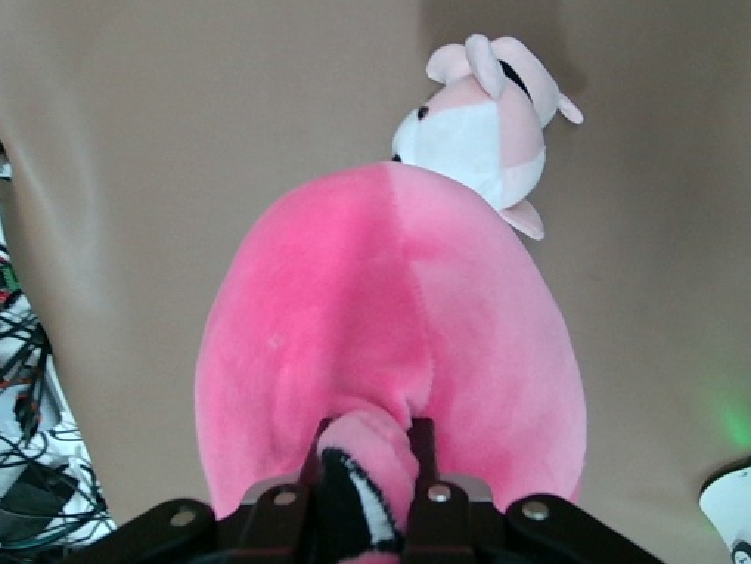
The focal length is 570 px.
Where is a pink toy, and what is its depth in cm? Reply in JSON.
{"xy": [382, 303], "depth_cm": 15.8}
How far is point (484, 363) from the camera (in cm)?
16.0
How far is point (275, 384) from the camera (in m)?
0.147
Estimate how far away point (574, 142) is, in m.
0.568
